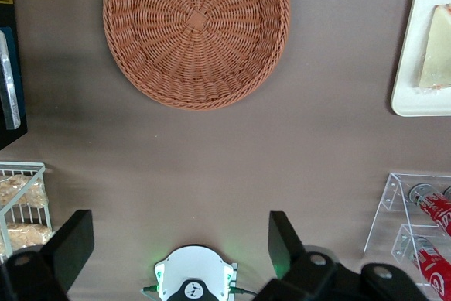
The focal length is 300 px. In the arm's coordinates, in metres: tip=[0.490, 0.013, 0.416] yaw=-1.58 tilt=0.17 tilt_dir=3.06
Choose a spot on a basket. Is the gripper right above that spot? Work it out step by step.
Basket: pixel (196, 17)
Going straight down, the gripper lands at: (199, 74)
Gap right in the image ≈ -0.003 m
Gap up in the image ≈ 0.098 m
Image right, in the arm's axes = (cos(yaw), sin(yaw)) = (cos(-1.58), sin(-1.58)) = (-0.009, -1.000)
Image up, in the arm's axes = (-sin(yaw), cos(yaw)) = (1.000, -0.009)
Move = gap right × image right + gap up × image up = -0.003 × (-0.009, -1.000) + 0.098 × (1.000, -0.009) = (0.098, 0.002) m
Goal = tip + move = (0.490, 0.013) + (0.098, 0.002) = (0.588, 0.015) m
Length of the move = √(0.098² + 0.002²) = 0.098 m
Lined up (within 0.02 m)? 0.098 ≥ 0.02, so no
